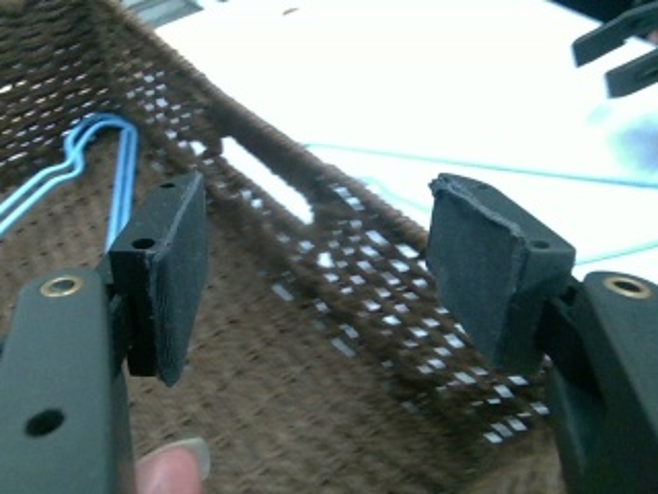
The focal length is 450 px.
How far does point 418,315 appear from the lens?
0.213m

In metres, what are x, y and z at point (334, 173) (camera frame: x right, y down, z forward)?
(0.002, -0.034, 0.209)

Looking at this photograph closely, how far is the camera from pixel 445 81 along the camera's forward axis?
0.463 metres

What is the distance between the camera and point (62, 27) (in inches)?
11.40

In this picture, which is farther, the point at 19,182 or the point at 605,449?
the point at 19,182

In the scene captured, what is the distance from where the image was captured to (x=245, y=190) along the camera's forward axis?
0.269 metres

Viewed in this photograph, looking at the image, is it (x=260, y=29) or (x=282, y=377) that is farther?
(x=260, y=29)

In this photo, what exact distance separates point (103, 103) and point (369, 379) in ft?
0.973

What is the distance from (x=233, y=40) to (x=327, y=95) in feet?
0.429

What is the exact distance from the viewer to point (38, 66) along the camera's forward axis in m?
0.293

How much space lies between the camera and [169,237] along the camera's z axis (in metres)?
0.079

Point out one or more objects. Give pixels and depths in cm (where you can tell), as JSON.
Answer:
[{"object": "hangers", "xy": [130, 163]}, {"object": "basket wall", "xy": [348, 237], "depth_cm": 22.3}]

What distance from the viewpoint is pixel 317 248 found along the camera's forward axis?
0.243 meters

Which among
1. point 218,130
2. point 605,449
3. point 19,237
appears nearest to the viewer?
point 605,449

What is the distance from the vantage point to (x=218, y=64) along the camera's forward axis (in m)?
0.435

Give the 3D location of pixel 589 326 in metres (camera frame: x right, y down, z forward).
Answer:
(0.040, 0.012, 0.073)

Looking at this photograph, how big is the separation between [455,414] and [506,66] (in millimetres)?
399

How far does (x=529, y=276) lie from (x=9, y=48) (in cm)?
33.7
